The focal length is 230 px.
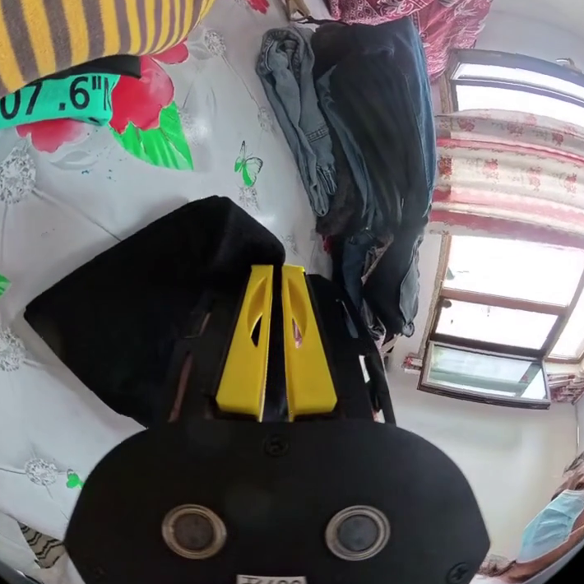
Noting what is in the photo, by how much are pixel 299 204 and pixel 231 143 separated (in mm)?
198

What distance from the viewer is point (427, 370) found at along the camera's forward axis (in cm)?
231.6

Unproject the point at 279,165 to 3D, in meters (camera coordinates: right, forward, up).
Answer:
(-0.020, 0.346, 0.208)

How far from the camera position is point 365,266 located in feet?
1.720

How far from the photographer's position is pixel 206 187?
9.32 inches

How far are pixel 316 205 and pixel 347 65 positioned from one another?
0.276 m

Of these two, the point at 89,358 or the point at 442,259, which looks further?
the point at 442,259

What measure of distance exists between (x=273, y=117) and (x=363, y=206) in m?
0.262

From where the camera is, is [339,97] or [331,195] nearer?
[339,97]

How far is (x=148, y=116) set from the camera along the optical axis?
0.151 metres

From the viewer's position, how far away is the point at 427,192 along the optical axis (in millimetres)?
402

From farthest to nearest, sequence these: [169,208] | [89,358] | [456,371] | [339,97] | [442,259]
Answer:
[456,371]
[442,259]
[339,97]
[169,208]
[89,358]

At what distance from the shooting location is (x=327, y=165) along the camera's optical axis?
397 millimetres

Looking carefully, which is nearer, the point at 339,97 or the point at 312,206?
the point at 339,97

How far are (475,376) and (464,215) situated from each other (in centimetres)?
203.2

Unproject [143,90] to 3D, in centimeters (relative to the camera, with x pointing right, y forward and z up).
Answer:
(-14.1, 13.5, 18.7)

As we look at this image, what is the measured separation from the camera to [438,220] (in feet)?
5.090

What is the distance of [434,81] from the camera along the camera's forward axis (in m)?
1.024

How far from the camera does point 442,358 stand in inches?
97.41

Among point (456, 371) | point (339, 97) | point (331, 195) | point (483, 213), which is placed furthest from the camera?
point (456, 371)

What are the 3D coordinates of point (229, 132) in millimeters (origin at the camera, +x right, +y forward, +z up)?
(-79, 241, 201)

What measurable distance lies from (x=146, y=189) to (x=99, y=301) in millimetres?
112

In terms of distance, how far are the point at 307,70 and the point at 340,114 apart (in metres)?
0.096
